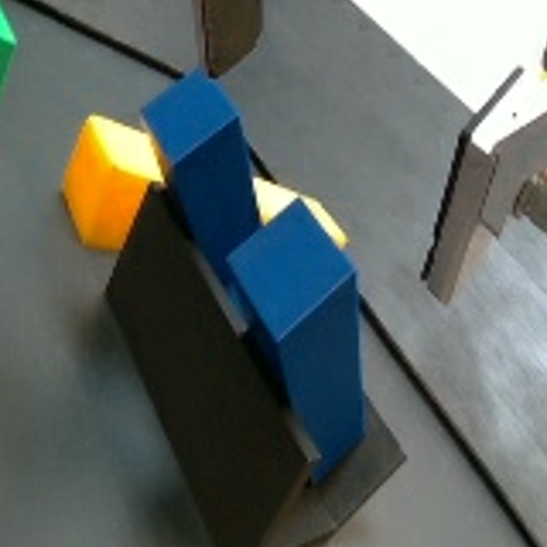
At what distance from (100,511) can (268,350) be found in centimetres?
6.8

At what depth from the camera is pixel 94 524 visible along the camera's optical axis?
0.569 ft

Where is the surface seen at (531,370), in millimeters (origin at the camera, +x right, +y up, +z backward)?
(190, -54, -386)

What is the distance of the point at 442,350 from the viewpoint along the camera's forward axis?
0.40m

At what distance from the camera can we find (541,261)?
0.43 metres

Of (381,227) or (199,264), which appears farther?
(381,227)

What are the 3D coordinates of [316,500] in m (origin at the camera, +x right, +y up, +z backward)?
(0.019, -0.073, -0.232)

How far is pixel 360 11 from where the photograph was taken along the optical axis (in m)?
0.60

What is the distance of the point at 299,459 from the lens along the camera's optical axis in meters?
0.17

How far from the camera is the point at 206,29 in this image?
0.488 ft

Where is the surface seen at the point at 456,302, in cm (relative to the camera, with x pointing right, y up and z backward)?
(14.5, -1.7, -42.0)

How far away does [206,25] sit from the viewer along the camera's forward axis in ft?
0.49

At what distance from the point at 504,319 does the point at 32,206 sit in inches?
13.13

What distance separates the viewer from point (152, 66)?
1.740ft

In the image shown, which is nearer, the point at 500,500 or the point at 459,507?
the point at 459,507

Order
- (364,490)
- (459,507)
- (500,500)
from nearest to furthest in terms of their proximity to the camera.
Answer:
(364,490)
(459,507)
(500,500)

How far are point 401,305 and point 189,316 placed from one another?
25.2cm

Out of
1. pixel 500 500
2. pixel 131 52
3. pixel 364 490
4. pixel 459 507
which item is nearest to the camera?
pixel 364 490

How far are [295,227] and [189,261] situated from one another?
2.28 inches

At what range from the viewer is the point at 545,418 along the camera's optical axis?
1.211ft

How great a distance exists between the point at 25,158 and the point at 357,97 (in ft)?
1.13

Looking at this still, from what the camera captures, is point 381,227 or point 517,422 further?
point 381,227
